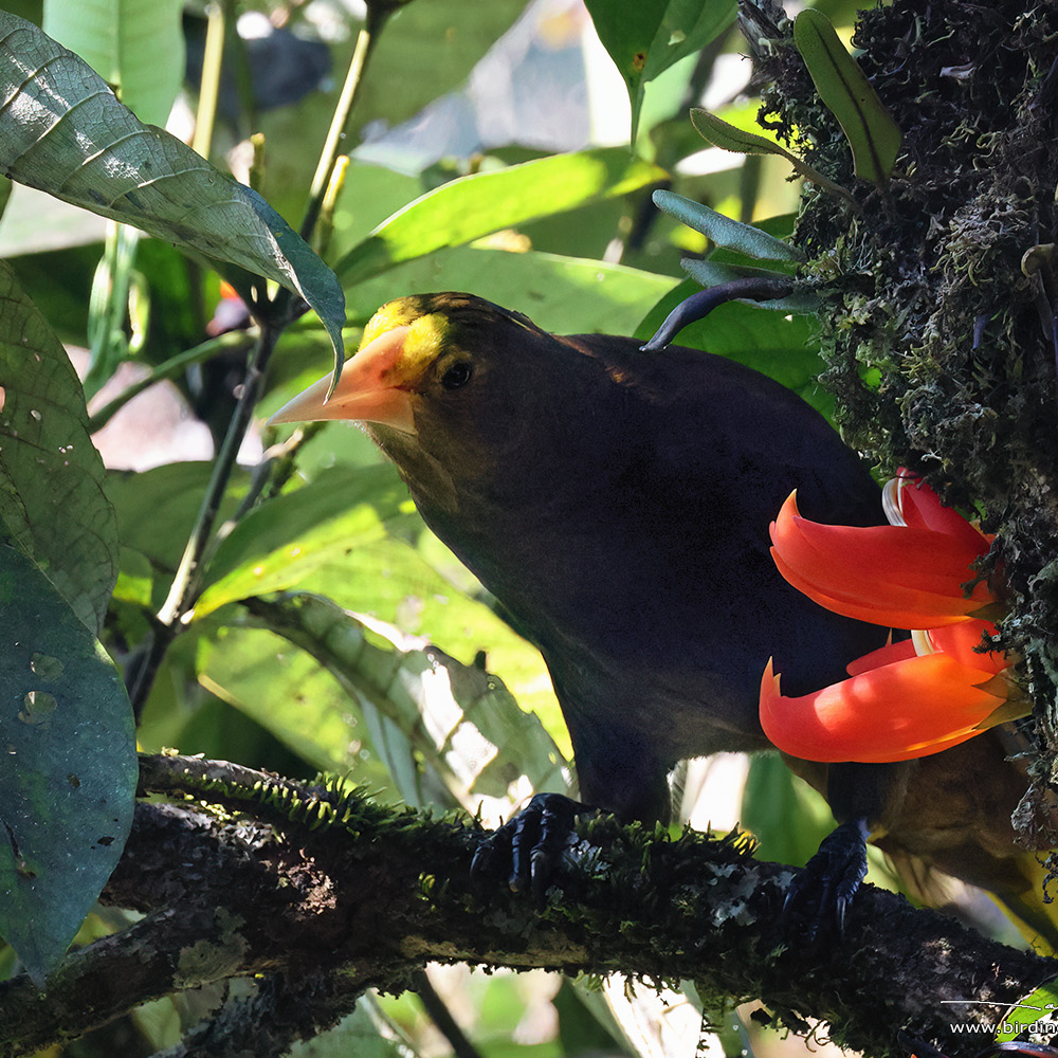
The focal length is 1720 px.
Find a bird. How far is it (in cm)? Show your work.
Location: (652, 559)
Edges: (385, 305), (1026, 889)
Apparent span = √((1026 − 385)² + (889 − 305)²) = 867 px
Actual span ≈ 24.8 cm
Distance = focal length × actual span ÷ apparent span = 1720 × 24.8 ÷ 867 = 49.2 cm
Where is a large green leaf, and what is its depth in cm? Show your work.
Location: (493, 205)
Edges: (338, 262), (661, 170)
Apparent span = √((661 − 338)² + (262 − 170)²) = 336 px
Actual span ≈ 11.2 cm
Distance = focal length × actual span ÷ apparent span = 1720 × 11.2 ÷ 336 = 57.3 cm
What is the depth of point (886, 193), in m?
0.37
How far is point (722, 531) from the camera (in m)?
0.49
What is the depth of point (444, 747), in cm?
57.5
